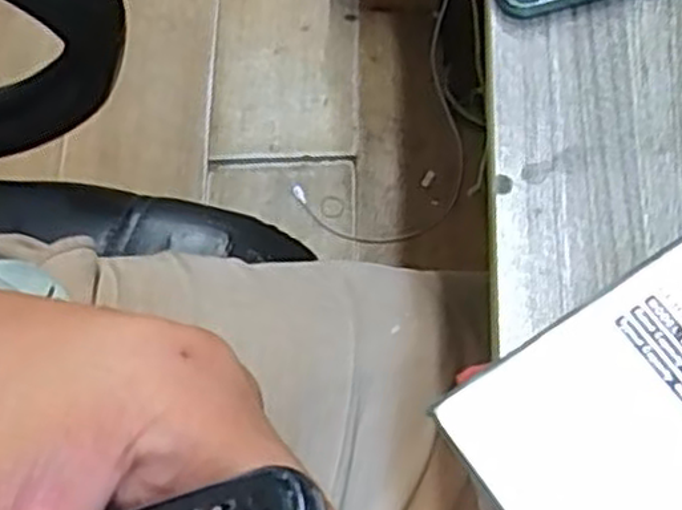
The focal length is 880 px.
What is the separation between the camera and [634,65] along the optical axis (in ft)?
0.828

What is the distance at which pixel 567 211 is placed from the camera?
0.771 ft

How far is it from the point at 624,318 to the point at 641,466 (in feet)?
0.099

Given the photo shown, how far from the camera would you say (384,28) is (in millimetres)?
1165

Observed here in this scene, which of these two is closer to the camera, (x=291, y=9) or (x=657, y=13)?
(x=657, y=13)

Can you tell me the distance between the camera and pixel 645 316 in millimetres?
174

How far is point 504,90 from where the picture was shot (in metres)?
0.254

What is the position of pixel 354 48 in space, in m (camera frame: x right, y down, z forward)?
(0.018, -0.266, 1.158)

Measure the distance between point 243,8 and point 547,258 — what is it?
3.554ft

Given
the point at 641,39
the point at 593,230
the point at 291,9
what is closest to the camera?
the point at 593,230

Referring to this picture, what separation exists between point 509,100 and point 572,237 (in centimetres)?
4.7

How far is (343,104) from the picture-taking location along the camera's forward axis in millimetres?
1154

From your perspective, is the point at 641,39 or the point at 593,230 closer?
the point at 593,230

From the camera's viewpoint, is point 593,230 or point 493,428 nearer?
point 493,428

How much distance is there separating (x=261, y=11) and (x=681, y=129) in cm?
105.1

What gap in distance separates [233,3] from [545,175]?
1078 mm

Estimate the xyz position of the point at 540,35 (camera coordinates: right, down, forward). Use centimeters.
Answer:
(5.9, -6.4, 26.0)

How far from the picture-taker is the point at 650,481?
0.532ft

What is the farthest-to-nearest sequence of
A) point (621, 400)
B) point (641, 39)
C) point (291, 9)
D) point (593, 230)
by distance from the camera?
point (291, 9)
point (641, 39)
point (593, 230)
point (621, 400)

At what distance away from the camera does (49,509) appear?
0.139 metres

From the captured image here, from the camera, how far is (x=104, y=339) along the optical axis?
15.1cm

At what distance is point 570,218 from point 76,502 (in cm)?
14.9

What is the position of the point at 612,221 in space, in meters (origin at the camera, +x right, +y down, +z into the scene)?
(0.073, -0.009, 0.233)
